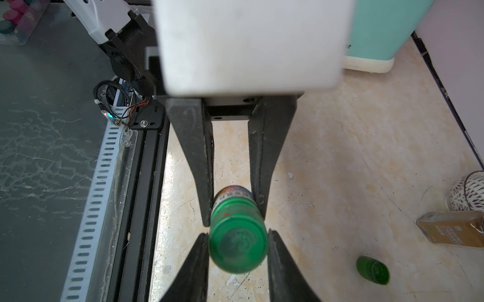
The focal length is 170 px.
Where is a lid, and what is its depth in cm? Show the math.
Pixel: (238, 246)
Edges: (237, 214), (240, 273)
Span in the image = √((240 − 237)² + (273 − 214)²) = 59 px
Physical span ≈ 3.3 cm
Distance from the camera = focal length × physical span / span in the image = 170 × 3.3 / 59 = 9.5 cm
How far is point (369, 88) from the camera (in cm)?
44.6
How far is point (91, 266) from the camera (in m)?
0.282
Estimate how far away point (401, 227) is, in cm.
32.8
